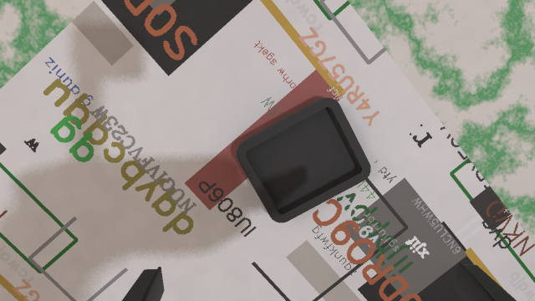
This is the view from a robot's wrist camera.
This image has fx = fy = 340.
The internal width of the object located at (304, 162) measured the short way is 6 centimeters.
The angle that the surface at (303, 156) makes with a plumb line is 90 deg.
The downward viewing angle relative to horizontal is 81 deg.
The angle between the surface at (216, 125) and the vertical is 90 deg.
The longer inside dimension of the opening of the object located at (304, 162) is 7 centimeters.
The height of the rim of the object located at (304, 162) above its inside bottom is 1 centimeter.
